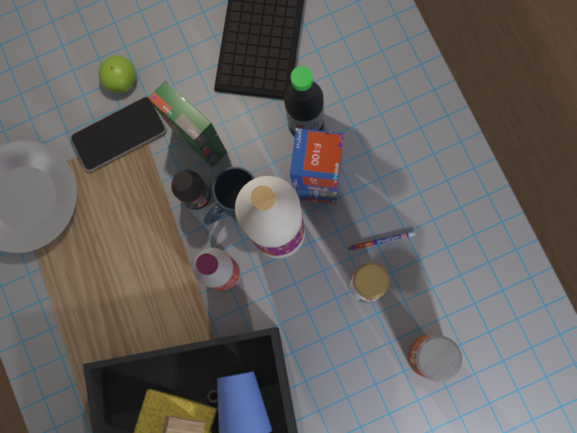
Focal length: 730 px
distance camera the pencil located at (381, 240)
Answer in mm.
1196 mm.

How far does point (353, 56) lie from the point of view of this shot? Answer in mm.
1256 mm.

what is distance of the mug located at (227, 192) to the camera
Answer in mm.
1226 mm.

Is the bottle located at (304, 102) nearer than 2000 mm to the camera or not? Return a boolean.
True

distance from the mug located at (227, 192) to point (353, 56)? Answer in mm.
318 mm.

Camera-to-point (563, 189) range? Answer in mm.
1917 mm.

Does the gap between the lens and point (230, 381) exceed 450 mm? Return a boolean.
True

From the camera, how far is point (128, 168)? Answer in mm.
1243 mm.

